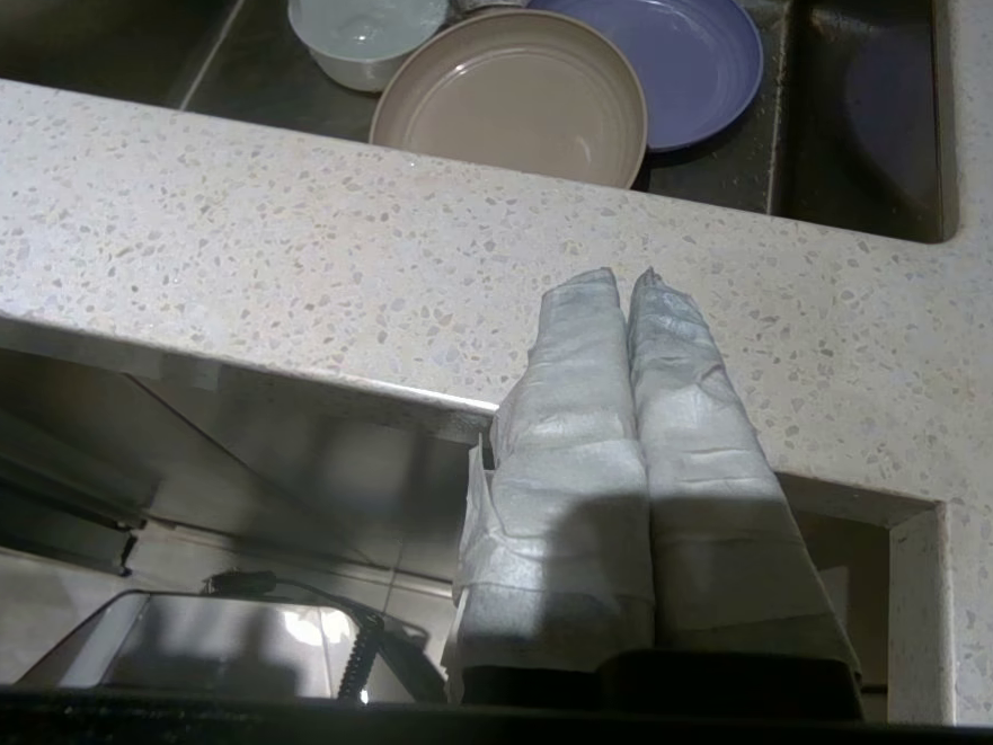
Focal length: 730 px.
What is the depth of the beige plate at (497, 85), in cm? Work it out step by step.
Physical size ≈ 18.0 cm
Edge pixels: (401, 68), (645, 111)
Size in pixels = √((645 − 401)² + (111 − 68)²) = 248 px
Distance from the camera = focal length × physical size ÷ size in pixels = 730 × 18.0 ÷ 248 = 53.0 cm
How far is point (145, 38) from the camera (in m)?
0.53
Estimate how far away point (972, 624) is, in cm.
21.2
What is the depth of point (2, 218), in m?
0.26
